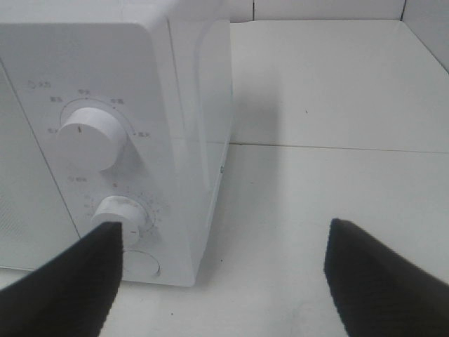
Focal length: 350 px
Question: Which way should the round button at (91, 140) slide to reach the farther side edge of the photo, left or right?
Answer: right

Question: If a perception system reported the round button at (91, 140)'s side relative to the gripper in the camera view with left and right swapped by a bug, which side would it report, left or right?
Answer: right

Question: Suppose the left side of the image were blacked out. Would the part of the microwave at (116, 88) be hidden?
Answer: yes

